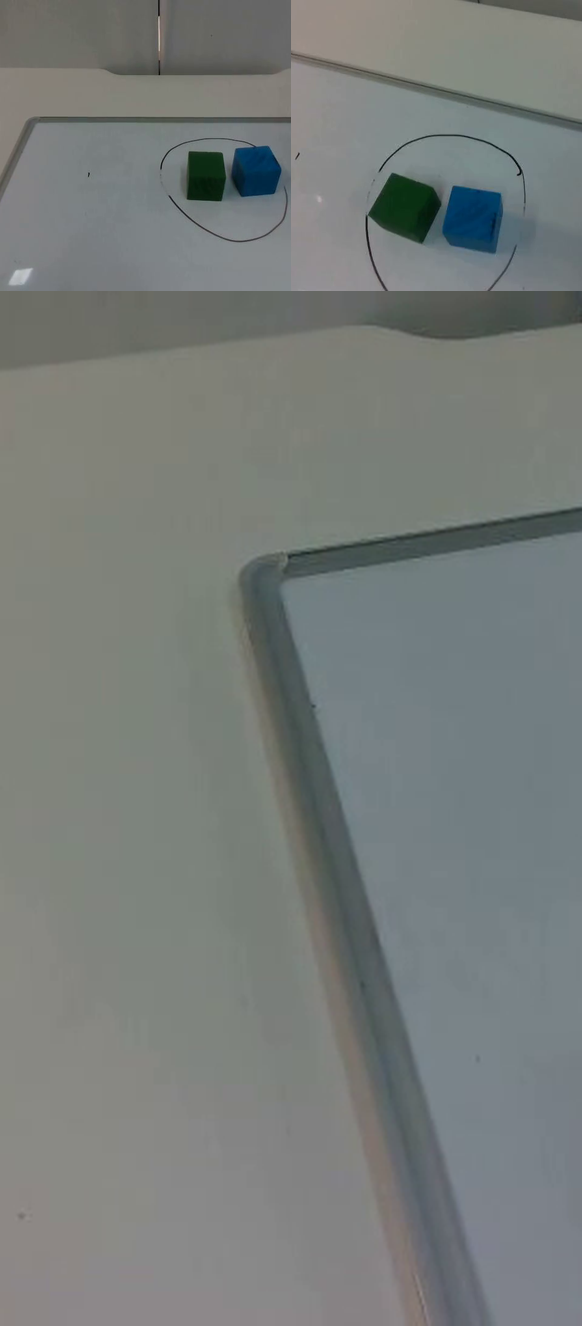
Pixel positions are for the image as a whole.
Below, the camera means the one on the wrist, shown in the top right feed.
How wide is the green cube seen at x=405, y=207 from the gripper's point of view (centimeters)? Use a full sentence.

The green cube seen at x=405, y=207 measures 6.4 centimeters across.

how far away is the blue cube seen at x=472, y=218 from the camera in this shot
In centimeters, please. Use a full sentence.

The blue cube seen at x=472, y=218 is at a depth of 35.4 centimeters.

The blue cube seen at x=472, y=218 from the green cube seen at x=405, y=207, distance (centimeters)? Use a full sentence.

A straight line from the blue cube seen at x=472, y=218 to the green cube seen at x=405, y=207 would be 6.8 centimeters long.

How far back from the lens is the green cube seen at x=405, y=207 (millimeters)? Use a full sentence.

From the lens, the green cube seen at x=405, y=207 is about 368 millimeters away.

